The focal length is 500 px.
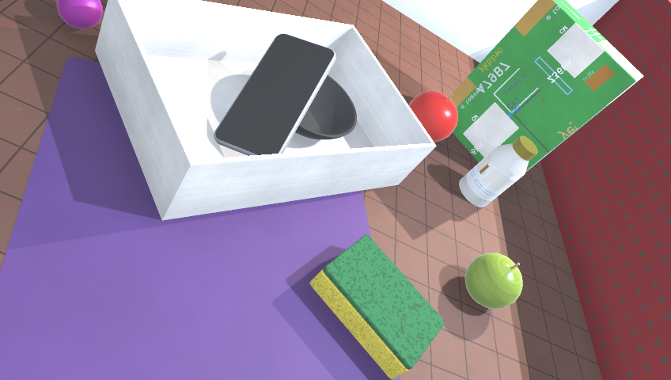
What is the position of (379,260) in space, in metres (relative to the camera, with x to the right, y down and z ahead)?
(0.041, 0.067, 0.475)

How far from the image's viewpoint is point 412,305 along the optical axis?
1.517 feet

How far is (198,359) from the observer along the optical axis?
14.32 inches

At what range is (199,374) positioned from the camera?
358mm

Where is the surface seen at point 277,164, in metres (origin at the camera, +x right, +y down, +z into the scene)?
(-0.050, -0.022, 0.430)

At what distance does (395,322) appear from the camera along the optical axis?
1.442 feet

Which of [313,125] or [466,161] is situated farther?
[466,161]

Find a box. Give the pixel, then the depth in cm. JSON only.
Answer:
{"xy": [540, 82], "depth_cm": 67.2}

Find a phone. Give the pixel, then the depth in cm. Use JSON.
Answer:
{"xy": [275, 96], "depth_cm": 51.1}

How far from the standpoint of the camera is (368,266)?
0.46m

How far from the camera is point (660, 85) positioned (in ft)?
2.41

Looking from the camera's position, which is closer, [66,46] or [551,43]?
[66,46]

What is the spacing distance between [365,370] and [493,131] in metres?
0.43

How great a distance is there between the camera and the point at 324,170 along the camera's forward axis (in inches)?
19.10

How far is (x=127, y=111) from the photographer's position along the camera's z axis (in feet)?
1.47

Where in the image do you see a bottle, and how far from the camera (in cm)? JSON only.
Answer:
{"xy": [497, 172], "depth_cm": 64.3}

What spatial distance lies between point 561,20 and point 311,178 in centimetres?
39.8

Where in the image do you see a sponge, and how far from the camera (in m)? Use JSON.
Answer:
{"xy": [378, 306], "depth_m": 0.440}

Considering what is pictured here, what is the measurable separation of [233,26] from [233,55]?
4.4 centimetres

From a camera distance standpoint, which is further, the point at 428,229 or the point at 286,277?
the point at 428,229

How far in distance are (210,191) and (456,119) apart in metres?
0.39
